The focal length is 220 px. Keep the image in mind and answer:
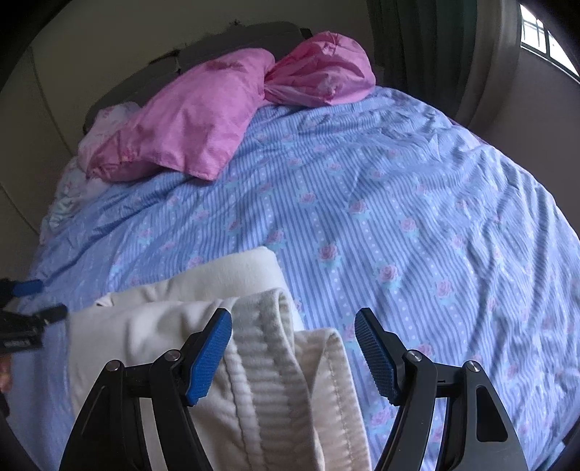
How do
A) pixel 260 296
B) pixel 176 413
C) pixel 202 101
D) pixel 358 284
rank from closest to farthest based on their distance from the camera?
pixel 176 413 → pixel 260 296 → pixel 358 284 → pixel 202 101

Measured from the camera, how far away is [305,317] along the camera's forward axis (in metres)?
0.203

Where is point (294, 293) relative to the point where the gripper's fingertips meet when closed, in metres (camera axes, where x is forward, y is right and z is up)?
(0.089, 0.000, -0.007)

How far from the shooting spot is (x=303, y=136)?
1.222ft

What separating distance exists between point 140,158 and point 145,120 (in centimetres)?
9.5

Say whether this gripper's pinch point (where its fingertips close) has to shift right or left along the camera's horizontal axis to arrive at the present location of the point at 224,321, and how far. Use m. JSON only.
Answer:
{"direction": "left", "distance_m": 0.037}

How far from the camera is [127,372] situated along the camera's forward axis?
0.195 feet

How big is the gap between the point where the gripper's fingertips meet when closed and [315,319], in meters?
0.080

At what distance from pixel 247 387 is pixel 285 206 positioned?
217 mm

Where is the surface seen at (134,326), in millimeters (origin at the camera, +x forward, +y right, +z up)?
(156, -144, -71)

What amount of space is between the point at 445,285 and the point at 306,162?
25.8cm

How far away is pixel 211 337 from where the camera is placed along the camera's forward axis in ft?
0.294

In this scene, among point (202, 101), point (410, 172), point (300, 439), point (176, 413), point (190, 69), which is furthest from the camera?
point (190, 69)

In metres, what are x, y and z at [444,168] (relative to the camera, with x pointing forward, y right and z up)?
(0.274, 0.238, 0.127)

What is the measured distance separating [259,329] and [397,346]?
81 mm

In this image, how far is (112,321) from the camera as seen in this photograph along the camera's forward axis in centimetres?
16.0

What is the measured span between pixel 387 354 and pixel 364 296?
133mm

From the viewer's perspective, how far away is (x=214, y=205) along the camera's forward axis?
30.9 cm

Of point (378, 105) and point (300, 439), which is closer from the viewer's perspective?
point (300, 439)

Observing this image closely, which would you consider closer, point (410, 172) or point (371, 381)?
point (371, 381)

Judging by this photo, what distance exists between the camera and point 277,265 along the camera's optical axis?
0.202 m

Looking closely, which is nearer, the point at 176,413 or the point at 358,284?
the point at 176,413

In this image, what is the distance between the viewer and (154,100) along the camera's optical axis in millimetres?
364

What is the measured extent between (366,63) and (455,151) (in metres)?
0.335

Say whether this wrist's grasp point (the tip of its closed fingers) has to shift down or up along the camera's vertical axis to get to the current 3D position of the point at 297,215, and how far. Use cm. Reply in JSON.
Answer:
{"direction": "up", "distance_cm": 7.8}

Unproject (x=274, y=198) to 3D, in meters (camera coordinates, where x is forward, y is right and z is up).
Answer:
(0.293, -0.024, 0.068)

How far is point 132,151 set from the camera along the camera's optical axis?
0.348m
